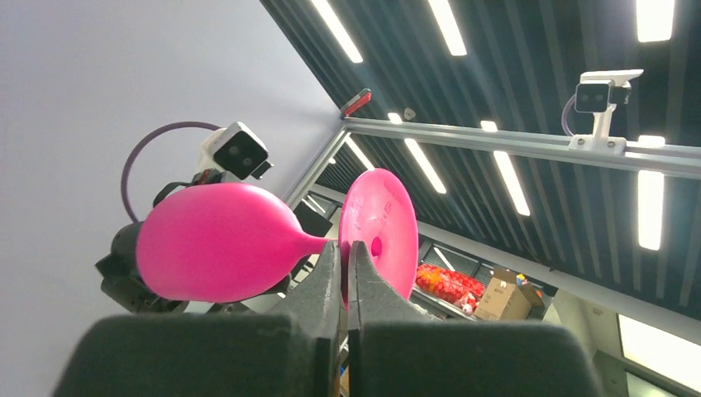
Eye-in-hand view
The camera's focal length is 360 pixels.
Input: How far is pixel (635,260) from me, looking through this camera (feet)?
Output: 10.3 ft
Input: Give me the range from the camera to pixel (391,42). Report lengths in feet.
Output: 8.4 ft
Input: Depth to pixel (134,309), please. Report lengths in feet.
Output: 1.2 ft
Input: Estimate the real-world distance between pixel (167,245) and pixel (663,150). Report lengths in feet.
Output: 2.1 ft
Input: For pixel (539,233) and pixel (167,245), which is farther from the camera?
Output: pixel (539,233)
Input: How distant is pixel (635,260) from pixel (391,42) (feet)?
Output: 9.4 ft
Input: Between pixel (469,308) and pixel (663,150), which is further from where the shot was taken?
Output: pixel (469,308)
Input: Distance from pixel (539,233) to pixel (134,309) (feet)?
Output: 13.1 ft
